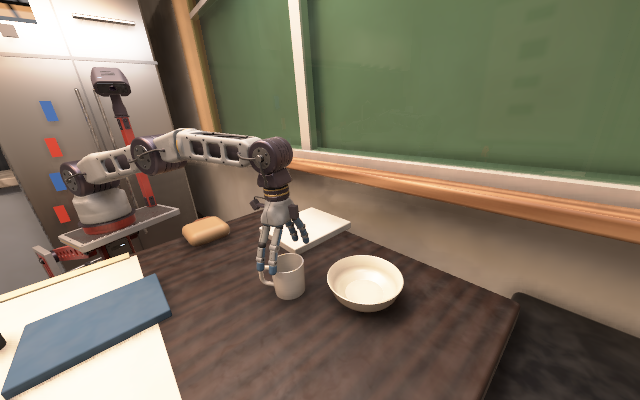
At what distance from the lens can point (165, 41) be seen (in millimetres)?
2333

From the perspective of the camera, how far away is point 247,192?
1.865m

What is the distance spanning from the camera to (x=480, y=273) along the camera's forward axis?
0.716 metres

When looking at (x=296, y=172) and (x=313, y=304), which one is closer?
(x=313, y=304)

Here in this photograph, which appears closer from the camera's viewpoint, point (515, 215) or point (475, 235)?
point (515, 215)

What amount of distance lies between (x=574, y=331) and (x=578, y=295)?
92 millimetres

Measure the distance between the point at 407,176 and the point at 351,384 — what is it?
492 mm

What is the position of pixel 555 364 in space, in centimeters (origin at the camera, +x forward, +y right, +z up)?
(46.0, 45.1, -31.5)

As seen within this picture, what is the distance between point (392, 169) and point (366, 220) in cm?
33.9

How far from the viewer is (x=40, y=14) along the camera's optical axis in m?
1.427

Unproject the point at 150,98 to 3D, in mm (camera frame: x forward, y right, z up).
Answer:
(1852, -1308, 783)

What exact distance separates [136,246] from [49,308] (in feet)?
5.269

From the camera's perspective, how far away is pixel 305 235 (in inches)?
25.95

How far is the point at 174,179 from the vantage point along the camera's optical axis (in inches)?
81.87

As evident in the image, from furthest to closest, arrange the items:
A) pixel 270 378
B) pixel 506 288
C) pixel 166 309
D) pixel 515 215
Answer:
pixel 506 288, pixel 166 309, pixel 515 215, pixel 270 378

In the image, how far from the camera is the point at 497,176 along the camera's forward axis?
523mm

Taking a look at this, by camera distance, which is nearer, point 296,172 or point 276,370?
point 276,370

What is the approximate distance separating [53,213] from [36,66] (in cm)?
92.7

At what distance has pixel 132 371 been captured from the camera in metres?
0.451

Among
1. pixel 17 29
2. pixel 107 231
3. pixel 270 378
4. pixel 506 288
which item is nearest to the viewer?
pixel 270 378

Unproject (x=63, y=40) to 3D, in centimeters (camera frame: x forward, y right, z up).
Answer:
(150.6, -160.9, 100.1)

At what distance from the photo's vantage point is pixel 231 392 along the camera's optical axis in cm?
40.6

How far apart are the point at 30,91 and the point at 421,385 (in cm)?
241.0
